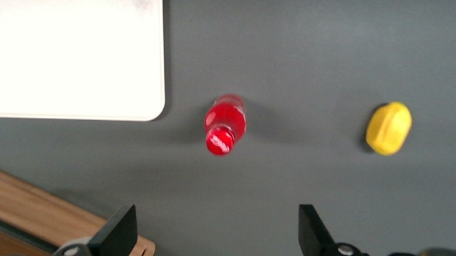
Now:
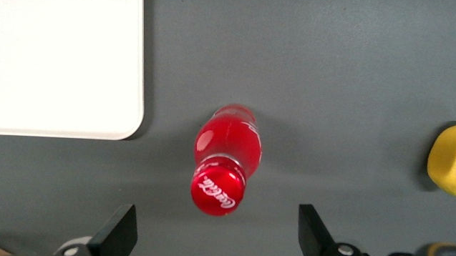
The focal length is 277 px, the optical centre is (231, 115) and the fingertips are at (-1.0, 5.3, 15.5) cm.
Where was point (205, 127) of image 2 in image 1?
[210, 110]
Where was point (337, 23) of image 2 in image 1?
[301, 35]
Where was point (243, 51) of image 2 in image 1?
[235, 56]
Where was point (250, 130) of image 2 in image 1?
[238, 112]
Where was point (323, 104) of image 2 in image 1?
[293, 93]
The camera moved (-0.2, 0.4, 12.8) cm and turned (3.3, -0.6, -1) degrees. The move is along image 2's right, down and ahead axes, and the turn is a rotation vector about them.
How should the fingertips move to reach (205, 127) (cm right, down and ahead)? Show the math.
Match in image 1: (210, 110)
Lens distortion: small
Without the rotation = (210, 110) rotated by (-3.3, 0.6, 1) degrees = (213, 126)
Disparity in x = 213 - 205 = 8 px, too small to triangulate
Estimated depth: about 21.1 cm
Right of the camera = (x - centre x) * depth / focal length = (205 - 231) * 21.1 / 277 = -2.0 cm
Down from the camera = (y - centre y) * depth / focal length = (127 - 115) * 21.1 / 277 = 0.9 cm
Offset = (right, down, depth) - fingertips = (-2.0, 0.9, 21.1) - (-1.0, 5.3, 15.5) = (-1.0, -4.4, 5.6) cm
Between the fingers? no
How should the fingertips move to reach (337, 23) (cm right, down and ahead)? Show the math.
Match in image 1: (301, 35)
Lens distortion: small
Without the rotation = (301, 35) rotated by (-3.3, 0.6, 1) degrees = (304, 53)
Disparity in x = 304 - 337 = -33 px
Pixels from centre = 304 - 231 = 73 px
Depth = (focal length * move right - pixels from centre * move ahead) / disparity = (277 * (-0.2) - 73 * 12.8) / (-33) = (-55.4 - 934.4) / (-33) = -989.8 / (-33) = 30.0 cm
Right of the camera = (x - centre x) * depth / focal length = (337 - 231) * 30.0 / 277 = 11.5 cm
Down from the camera = (y - centre y) * depth / focal length = (23 - 115) * 30.0 / 277 = -10.0 cm
Offset = (right, down, depth) - fingertips = (11.5, -10.0, 30.0) - (-1.0, 5.3, 15.5) = (12.5, -15.3, 14.5) cm
Between the fingers? no
